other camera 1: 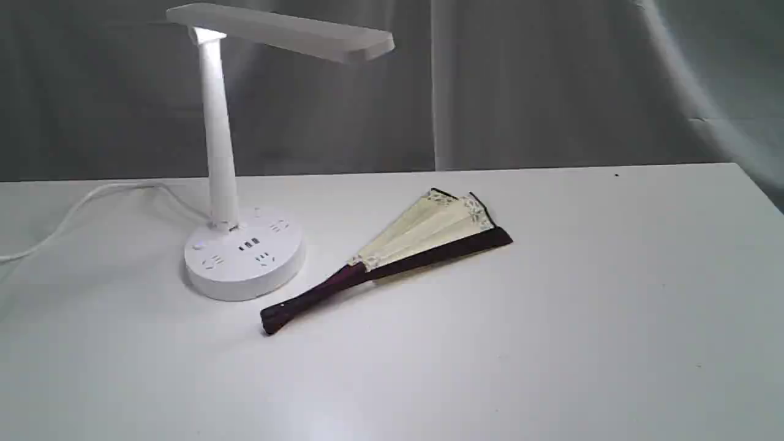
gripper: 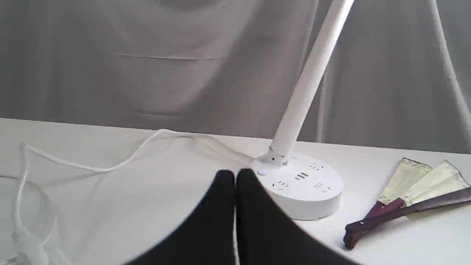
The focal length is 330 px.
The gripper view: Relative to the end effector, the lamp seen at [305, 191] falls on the right.
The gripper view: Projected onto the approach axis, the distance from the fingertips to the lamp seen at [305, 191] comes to 30.3 centimeters.
